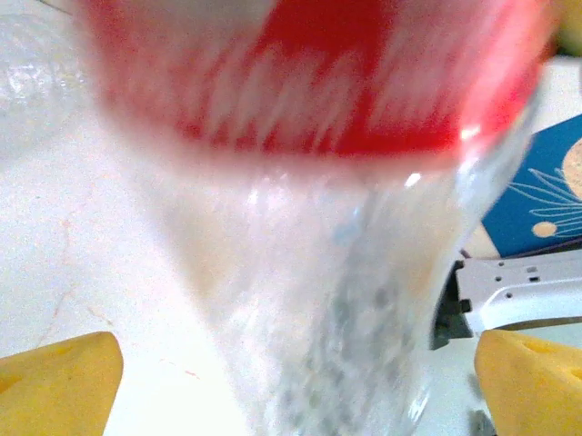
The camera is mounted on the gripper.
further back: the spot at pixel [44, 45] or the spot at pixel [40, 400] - The spot at pixel [44, 45].
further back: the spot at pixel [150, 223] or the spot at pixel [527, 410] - The spot at pixel [150, 223].
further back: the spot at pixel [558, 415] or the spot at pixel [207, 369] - The spot at pixel [207, 369].
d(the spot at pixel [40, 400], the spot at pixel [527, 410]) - 9.8 centimeters.
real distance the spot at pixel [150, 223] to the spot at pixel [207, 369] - 12.8 centimeters.
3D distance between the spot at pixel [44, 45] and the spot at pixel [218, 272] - 23.0 centimeters.
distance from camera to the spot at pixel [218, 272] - 33.1 centimeters.
